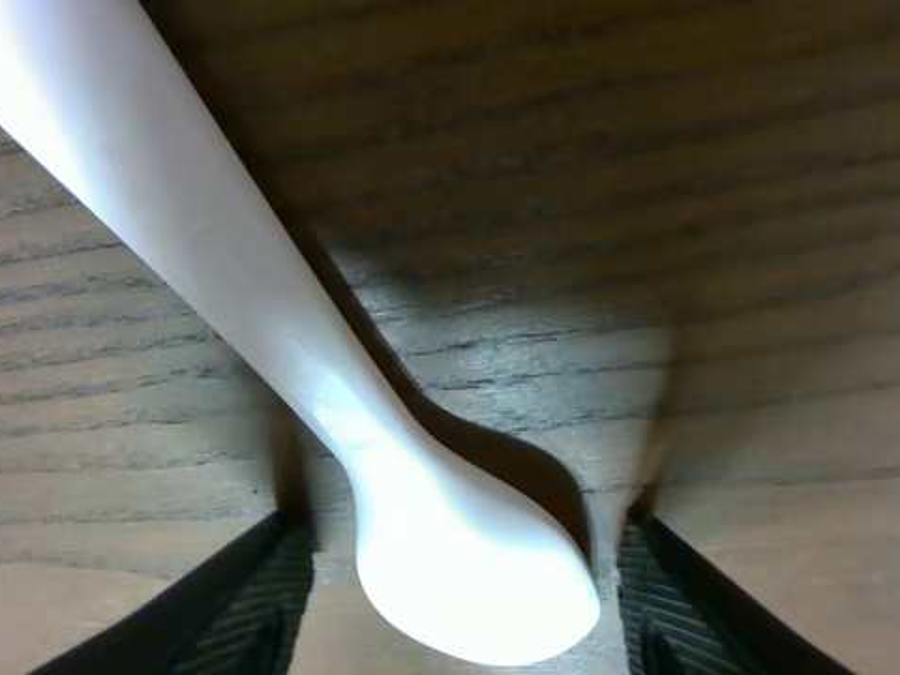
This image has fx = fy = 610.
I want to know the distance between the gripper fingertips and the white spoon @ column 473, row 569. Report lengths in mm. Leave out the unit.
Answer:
3
